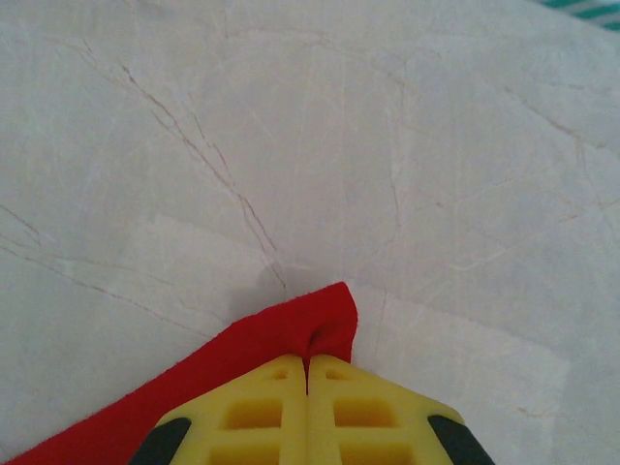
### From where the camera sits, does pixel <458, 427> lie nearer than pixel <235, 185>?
Yes.

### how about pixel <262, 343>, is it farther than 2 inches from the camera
Yes.

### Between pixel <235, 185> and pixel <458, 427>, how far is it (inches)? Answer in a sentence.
That's roughly 3 inches.

